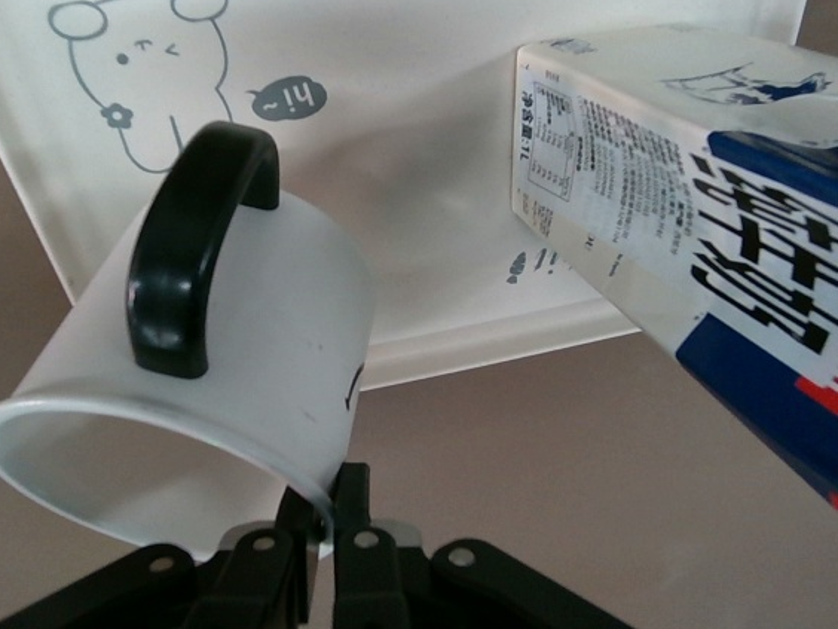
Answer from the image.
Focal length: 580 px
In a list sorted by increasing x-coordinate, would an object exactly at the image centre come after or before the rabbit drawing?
After.

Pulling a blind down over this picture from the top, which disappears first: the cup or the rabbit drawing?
The rabbit drawing.

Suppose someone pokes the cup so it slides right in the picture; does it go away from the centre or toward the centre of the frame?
Toward the centre.

